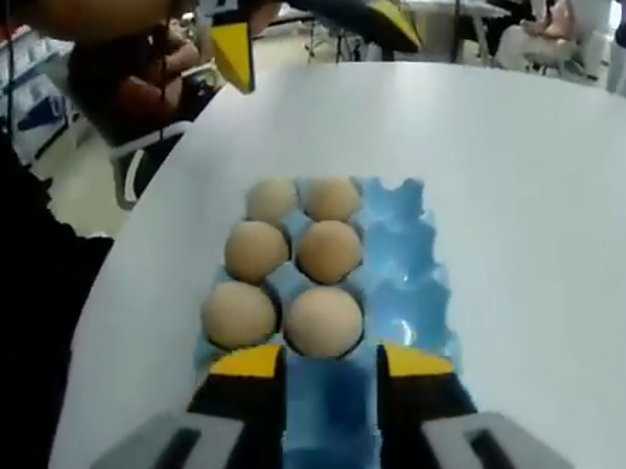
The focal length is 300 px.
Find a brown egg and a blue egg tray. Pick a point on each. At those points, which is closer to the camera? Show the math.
Brown egg: pixel (329, 250), depth: about 16.7 cm
Blue egg tray: pixel (325, 403), depth: about 12.1 cm
Compare the depths: 12.1 < 16.7
Closer: blue egg tray
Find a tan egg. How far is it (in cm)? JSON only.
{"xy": [257, 247], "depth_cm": 17.0}
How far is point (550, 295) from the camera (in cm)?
17.1
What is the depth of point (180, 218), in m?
0.27
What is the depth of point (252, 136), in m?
0.36
